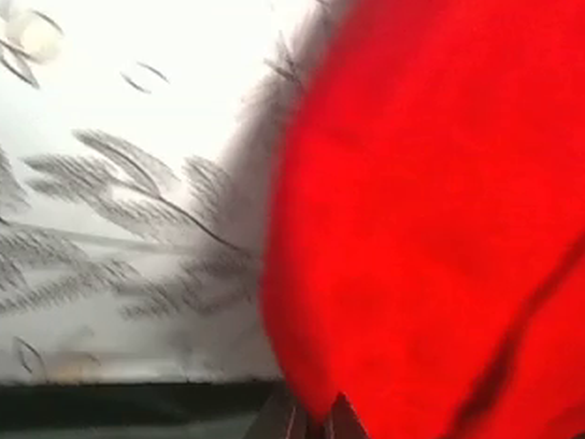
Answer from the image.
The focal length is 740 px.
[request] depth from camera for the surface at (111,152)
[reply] 4.4 inches from the camera.
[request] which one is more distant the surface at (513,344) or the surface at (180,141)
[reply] My answer is the surface at (513,344).
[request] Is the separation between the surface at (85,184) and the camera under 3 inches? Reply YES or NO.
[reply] NO.
